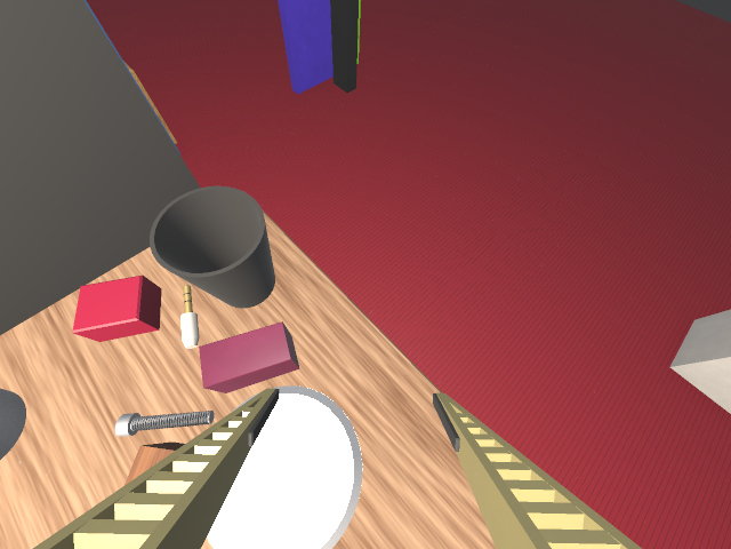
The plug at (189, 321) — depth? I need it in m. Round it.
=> 0.26 m
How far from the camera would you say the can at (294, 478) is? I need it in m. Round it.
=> 0.13 m
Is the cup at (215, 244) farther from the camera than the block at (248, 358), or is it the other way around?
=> the cup
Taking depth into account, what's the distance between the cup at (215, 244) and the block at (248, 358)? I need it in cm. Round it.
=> 11 cm
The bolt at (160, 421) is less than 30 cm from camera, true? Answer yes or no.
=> yes
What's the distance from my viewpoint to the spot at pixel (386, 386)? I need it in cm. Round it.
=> 26 cm
